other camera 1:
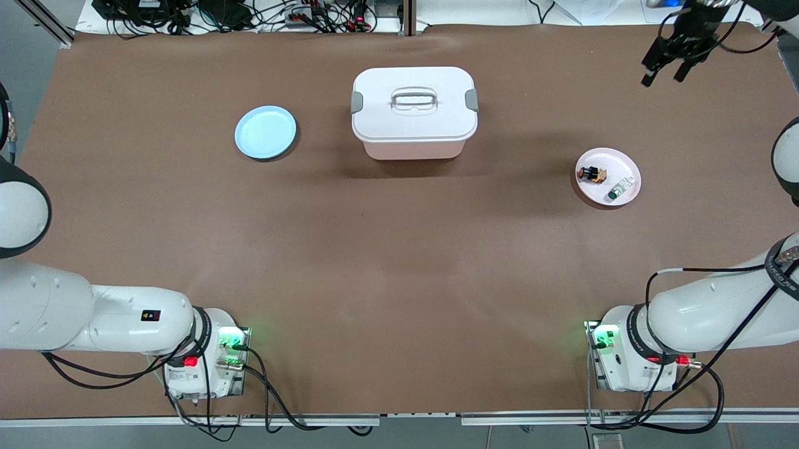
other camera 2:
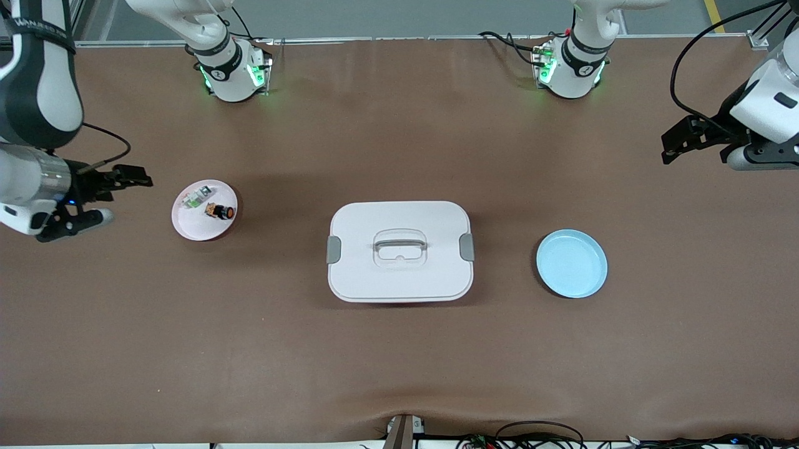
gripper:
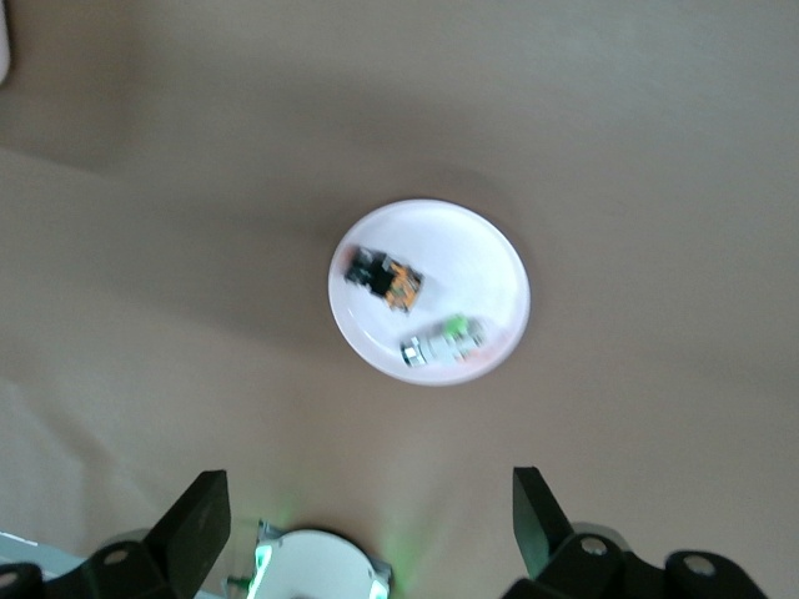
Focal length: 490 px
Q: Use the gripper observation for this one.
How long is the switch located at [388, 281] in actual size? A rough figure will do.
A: 0.07 m.
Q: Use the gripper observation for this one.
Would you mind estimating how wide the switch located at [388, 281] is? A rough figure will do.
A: 0.04 m.
